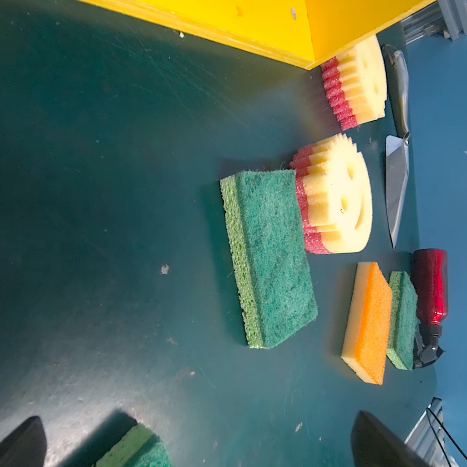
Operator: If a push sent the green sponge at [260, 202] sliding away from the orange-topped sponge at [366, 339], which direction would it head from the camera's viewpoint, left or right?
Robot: left
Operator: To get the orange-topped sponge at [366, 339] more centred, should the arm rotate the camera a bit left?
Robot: no
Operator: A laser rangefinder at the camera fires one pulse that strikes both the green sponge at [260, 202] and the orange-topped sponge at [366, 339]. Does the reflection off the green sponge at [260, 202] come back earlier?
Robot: yes
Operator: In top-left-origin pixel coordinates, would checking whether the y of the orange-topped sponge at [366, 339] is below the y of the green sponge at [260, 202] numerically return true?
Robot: no
